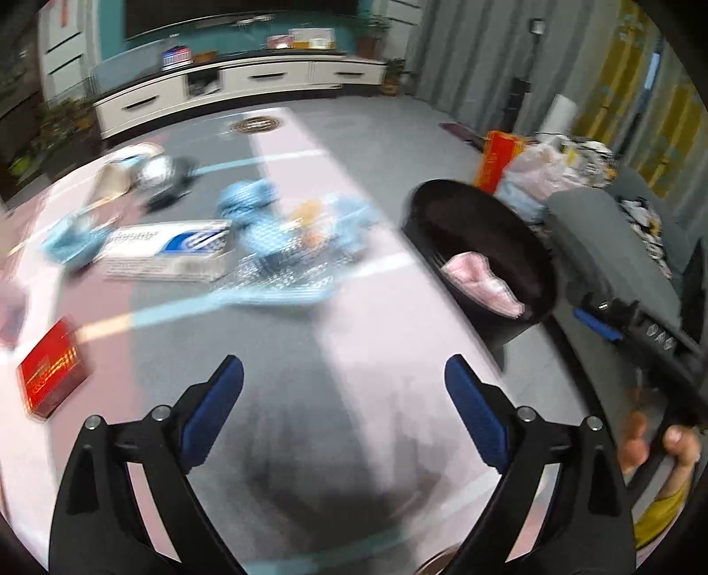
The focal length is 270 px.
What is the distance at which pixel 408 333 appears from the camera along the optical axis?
8.14 inches

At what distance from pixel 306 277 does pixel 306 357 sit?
57mm

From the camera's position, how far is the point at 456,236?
401 millimetres

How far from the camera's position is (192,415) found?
2.66 inches

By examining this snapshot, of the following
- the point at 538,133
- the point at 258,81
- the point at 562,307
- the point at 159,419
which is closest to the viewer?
the point at 159,419

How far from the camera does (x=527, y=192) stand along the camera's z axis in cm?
78.0

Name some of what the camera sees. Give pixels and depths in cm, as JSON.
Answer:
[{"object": "blue wrapper", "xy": [301, 230], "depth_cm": 21.9}, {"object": "pink-and-grey table", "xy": [376, 354], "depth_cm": 19.4}, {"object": "black bin", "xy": [482, 261], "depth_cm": 38.9}, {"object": "white-and-blue box", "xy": [170, 254], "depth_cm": 19.2}]

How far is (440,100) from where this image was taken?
1.92 meters

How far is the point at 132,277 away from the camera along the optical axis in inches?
7.73

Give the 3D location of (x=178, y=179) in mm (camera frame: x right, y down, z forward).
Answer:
(-185, -118, 249)

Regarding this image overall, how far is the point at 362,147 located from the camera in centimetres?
123.4

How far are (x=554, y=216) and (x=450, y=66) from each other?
2.04 metres

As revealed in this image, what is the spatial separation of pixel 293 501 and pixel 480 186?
4.205 feet

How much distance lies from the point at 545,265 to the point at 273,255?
1.114 feet

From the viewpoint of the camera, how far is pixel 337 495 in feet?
0.43

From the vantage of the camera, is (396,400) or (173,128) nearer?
(396,400)

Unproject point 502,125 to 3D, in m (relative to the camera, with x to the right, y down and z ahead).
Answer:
(1.033, -1.027, 1.314)

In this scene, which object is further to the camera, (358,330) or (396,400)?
(358,330)
